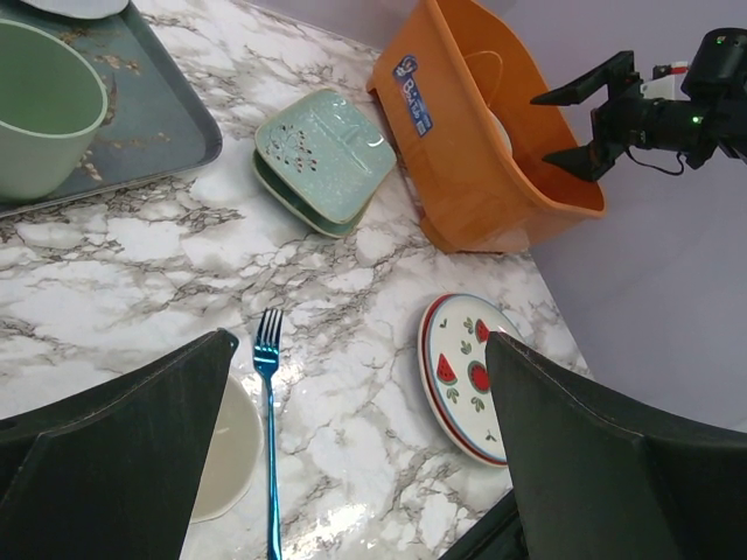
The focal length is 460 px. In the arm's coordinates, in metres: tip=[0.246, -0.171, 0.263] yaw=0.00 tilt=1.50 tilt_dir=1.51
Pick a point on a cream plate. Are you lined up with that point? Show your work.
Cream plate: at (235, 452)
Going straight down, the gripper lands at: (146, 476)
Offset right in the image ≈ 0.022 m
Offset up in the image ≈ -0.001 m
Image right, in the arm's axes = (cos(yaw), sin(yaw)) = (cos(0.00), sin(0.00)) = (1.000, 0.000)
Image up, in the arm's axes = (-sin(yaw), cos(yaw)) = (0.000, 1.000)
Move = offset right × image right + offset up × image up = 0.022 × (1.000, 0.000) + (-0.001) × (0.000, 1.000) = (0.022, -0.001) m
Goal = tip + move = (0.246, -0.171) + (0.022, -0.001) = (0.268, -0.172) m
Distance to move = √(0.022² + (-0.001)²) = 0.022 m
Lined up (within 0.02 m)? 0.022 ≥ 0.02, so no
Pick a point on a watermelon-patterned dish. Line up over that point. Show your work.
Watermelon-patterned dish: at (458, 323)
Going straight down, the gripper lands at: (146, 476)
Offset right in the image ≈ 0.308 m
Offset up in the image ≈ 0.216 m
Image right, in the arm's axes = (cos(yaw), sin(yaw)) = (cos(0.00), sin(0.00)) = (1.000, 0.000)
Image up, in the arm's axes = (-sin(yaw), cos(yaw)) = (0.000, 1.000)
Move = offset right × image right + offset up × image up = 0.308 × (1.000, 0.000) + 0.216 × (0.000, 1.000) = (0.308, 0.216) m
Goal = tip + move = (0.246, -0.171) + (0.308, 0.216) = (0.554, 0.045) m
Distance to move = √(0.308² + 0.216²) = 0.376 m
Lined up already (within 0.02 m)? 0.376 ≥ 0.02, so no
